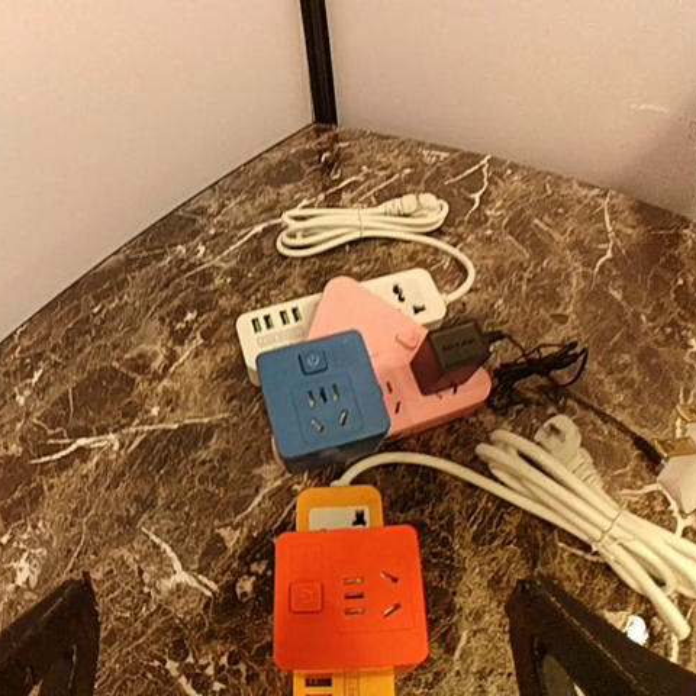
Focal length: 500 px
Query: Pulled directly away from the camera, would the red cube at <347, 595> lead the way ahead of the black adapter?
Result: No
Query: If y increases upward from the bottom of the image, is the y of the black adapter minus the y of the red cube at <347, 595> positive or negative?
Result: Positive
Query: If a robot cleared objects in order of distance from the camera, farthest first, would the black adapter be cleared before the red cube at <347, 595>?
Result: Yes
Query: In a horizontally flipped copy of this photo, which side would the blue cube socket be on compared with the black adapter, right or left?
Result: Right
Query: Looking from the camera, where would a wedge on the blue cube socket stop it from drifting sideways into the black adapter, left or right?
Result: Right
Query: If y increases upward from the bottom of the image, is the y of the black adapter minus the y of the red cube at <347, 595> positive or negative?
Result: Positive
